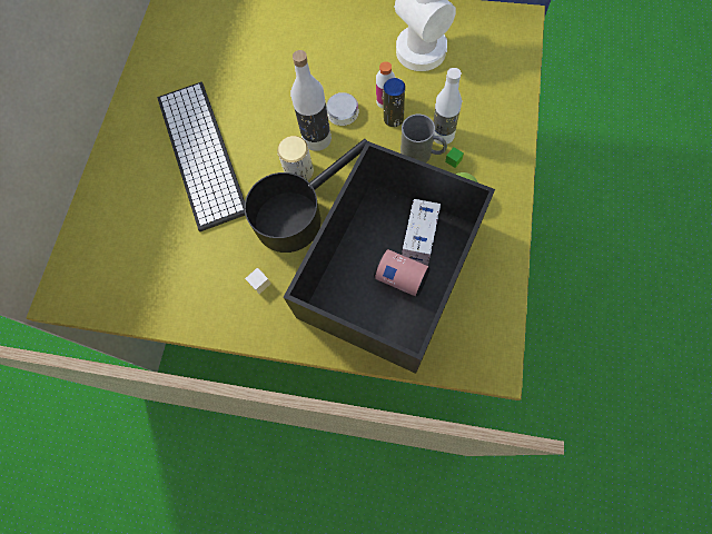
Looking at this photo, what's the depth of the mug seen at (419,132)?
Answer: 1.32 m
how far apart pixel (485,170) and the can seen at (295,157)
Answer: 0.48 m
i need the depth for the box seen at (421,230)
Answer: 1.18 m
How far back from the lens is the can seen at (295,157)?
Answer: 1.23 m
What distance separates the pot seen at (289,206) from the camera?
Answer: 1.30 m
Report the point-to-point distance between pixel (66,224) and the pot seen at (289,206).
Answer: 0.57 m
